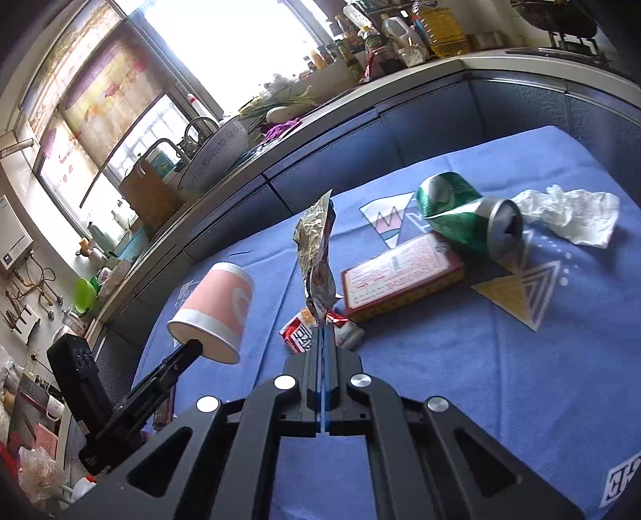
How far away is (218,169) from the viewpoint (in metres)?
0.706

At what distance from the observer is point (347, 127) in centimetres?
60.6

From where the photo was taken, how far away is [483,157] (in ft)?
0.934

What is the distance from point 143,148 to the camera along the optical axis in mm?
1082

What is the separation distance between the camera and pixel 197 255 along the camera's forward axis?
766 millimetres

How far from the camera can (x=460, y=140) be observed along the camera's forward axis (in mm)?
651

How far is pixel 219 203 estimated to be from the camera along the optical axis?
67.7cm

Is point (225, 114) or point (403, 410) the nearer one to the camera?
point (403, 410)

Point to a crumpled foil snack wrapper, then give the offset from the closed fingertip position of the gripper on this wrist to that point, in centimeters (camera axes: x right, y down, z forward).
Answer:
(316,256), offset (-0.5, -4.6, 0.9)

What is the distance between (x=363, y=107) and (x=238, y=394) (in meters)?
0.728

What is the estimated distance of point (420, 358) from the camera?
192mm

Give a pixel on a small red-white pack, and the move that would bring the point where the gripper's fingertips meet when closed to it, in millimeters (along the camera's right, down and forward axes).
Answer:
[298,332], offset (-28, 30, 138)

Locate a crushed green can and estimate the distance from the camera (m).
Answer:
(464,216), 0.173 m

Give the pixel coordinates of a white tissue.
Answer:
(569, 212)

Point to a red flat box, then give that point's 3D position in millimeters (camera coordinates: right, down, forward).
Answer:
[400, 276], at (75, 3, 227)

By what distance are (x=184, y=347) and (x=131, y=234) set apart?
4.315 ft

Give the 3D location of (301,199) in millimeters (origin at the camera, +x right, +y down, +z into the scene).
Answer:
(-64, -222, 718)

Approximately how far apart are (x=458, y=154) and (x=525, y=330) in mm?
308

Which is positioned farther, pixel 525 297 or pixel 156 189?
pixel 156 189

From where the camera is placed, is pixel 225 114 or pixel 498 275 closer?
pixel 498 275

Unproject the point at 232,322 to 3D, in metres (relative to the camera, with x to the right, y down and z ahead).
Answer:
(-0.078, 0.043, 0.198)
